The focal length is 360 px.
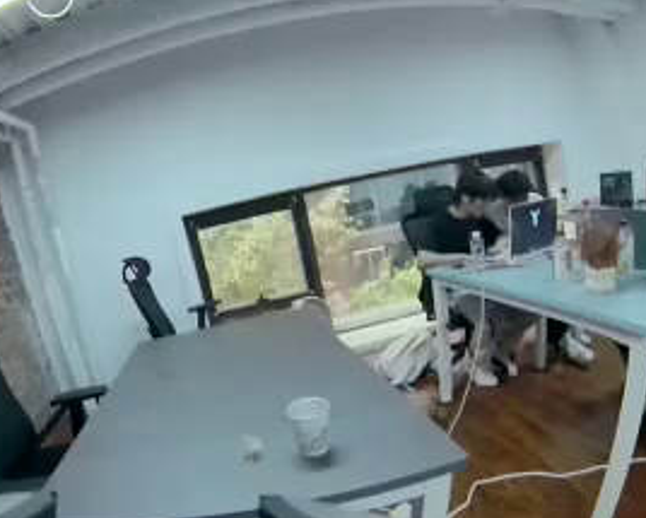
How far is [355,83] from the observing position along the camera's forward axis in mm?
2931

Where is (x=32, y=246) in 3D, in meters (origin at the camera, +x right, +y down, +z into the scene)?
(-2.099, -0.163, 2.120)

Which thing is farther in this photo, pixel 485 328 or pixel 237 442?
pixel 485 328

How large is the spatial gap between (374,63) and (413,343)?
6.981 ft

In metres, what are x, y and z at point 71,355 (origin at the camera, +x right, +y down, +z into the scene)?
(-1.710, 0.663, 2.046)

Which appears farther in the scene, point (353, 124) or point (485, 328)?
point (353, 124)

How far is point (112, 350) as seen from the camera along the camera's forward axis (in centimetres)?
232.3

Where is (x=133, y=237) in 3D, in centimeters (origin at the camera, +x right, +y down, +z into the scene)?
(-131.8, -19.0, 237.6)

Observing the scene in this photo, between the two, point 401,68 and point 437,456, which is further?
point 401,68

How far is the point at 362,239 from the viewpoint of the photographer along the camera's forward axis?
318.6 cm

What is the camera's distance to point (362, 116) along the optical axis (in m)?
2.963

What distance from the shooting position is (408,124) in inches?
122.56

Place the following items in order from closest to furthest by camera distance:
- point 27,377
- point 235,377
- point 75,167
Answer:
1. point 235,377
2. point 27,377
3. point 75,167

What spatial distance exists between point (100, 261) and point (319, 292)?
1743 mm

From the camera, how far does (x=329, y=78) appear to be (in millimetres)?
2852

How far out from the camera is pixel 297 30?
9.044 feet

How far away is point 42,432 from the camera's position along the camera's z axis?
1.791m

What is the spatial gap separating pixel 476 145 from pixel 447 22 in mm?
1090

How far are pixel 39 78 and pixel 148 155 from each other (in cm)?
91.7

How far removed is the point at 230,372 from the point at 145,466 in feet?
1.540

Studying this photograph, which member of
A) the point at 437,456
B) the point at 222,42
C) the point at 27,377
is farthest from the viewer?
the point at 222,42

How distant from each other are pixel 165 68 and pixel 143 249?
1.372 m

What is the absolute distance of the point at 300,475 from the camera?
22.19 inches
